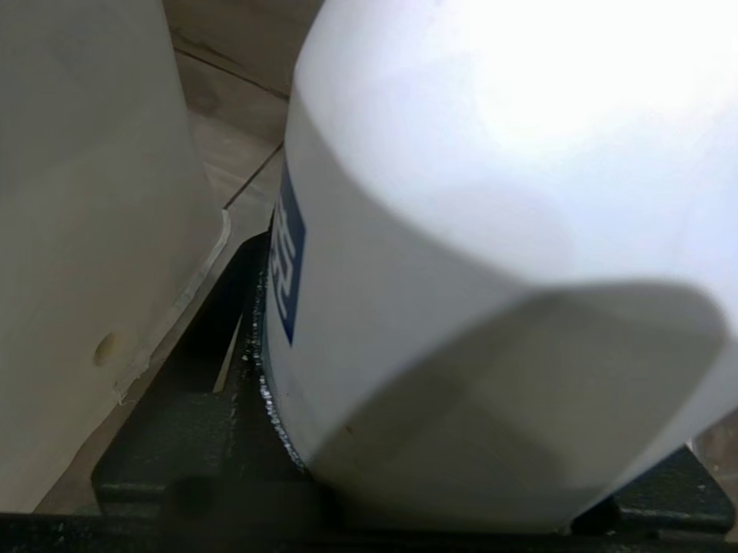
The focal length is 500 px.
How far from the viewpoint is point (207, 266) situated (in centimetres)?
28.9

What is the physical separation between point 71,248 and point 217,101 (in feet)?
0.847

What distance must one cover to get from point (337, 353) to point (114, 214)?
0.165 m

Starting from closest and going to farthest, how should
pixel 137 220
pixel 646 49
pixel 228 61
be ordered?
pixel 646 49 < pixel 137 220 < pixel 228 61

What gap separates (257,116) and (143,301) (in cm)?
21.2

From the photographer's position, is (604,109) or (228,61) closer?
(604,109)

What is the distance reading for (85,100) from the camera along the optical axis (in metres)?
0.150

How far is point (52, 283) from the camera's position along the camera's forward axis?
16.5cm

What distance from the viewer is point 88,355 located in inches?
7.95

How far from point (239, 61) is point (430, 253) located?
0.418 meters

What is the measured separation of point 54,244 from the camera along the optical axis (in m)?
0.158

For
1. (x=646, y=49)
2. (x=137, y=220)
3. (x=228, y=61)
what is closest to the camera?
(x=646, y=49)

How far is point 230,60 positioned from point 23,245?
312mm

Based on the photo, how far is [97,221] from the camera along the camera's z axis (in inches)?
6.92

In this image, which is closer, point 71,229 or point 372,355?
point 372,355

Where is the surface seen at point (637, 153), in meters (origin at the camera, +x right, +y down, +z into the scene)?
(0.022, -0.010, 0.041)

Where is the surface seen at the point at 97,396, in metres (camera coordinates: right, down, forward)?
(-0.126, 0.056, 0.220)

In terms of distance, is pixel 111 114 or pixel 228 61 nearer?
pixel 111 114

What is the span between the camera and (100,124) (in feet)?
0.524

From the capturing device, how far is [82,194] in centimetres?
16.3

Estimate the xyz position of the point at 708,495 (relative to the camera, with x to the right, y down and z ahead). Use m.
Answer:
(0.049, 0.031, 0.073)

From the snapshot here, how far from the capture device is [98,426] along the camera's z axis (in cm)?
22.9

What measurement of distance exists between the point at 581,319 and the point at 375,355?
20 millimetres
